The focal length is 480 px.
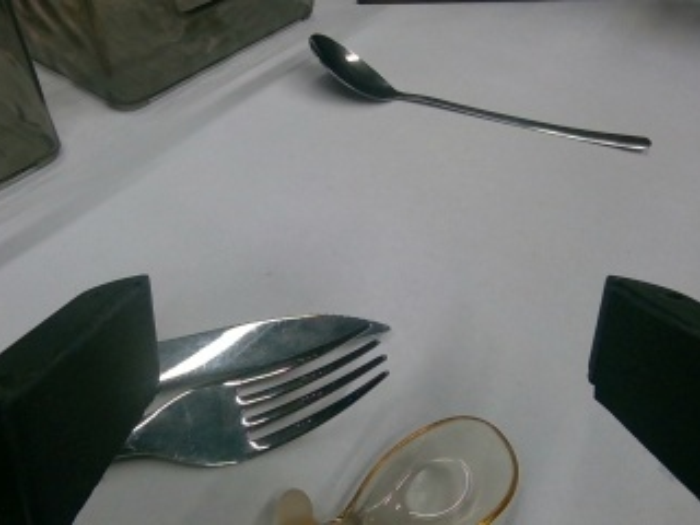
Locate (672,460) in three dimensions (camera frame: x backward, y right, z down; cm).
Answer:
(-7.2, 4.8, 3.0)

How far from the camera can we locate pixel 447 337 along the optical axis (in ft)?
0.53

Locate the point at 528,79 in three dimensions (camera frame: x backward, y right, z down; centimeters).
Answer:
(-28.5, 10.6, -10.9)

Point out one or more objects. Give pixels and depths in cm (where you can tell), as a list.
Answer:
- fork (261, 412): 13.2 cm
- glass spoon (425, 482)

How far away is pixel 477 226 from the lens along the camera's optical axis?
0.649 ft

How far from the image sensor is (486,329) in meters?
0.17

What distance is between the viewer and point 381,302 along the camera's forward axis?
0.17m

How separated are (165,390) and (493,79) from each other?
24.6cm

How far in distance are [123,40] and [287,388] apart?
153 mm

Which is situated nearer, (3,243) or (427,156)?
(3,243)

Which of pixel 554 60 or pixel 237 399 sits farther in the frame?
pixel 554 60

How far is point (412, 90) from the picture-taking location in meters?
0.26

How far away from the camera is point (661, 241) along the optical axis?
8.26 inches

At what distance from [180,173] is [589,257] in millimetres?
169

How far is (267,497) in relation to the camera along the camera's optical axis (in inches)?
4.71

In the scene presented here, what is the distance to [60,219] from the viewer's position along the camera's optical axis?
6.49 inches

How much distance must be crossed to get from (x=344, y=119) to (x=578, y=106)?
5.55 inches

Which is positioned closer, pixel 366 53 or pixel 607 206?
pixel 607 206
